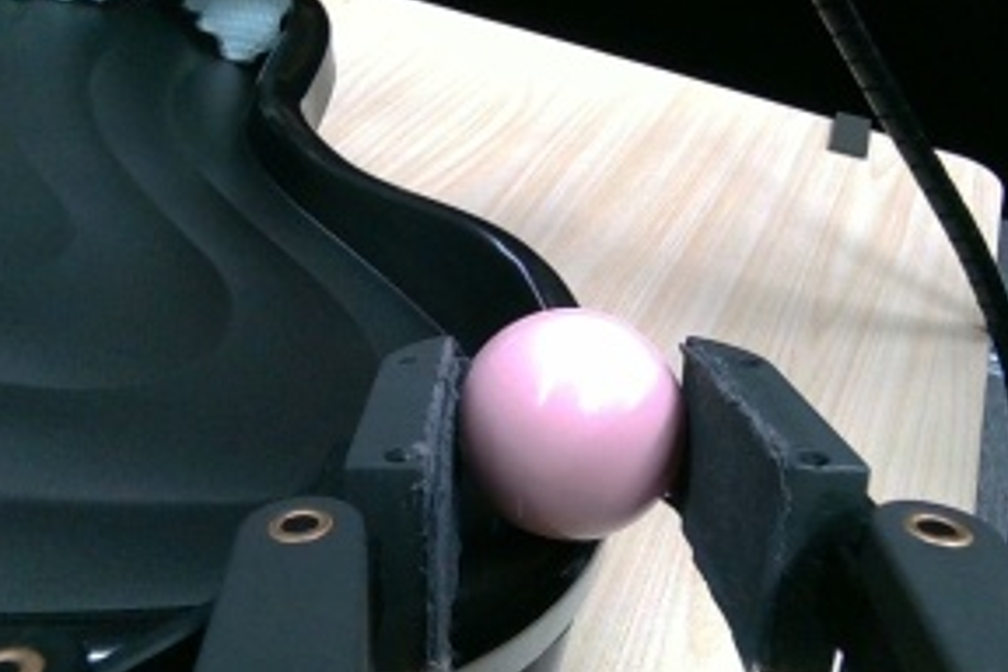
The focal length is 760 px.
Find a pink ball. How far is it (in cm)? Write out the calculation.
Position in the image: (568, 421)
Edge pixels: (463, 423), (677, 423)
Size in the image = 677 - 463 = 214 px
Physical size ≈ 2.7 cm
Distance from the camera = focal length · physical size / size in the image = 760 · 2.7 / 214 = 9.6 cm
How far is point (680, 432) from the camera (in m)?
0.098
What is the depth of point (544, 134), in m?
0.418
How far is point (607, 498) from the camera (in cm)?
9.2
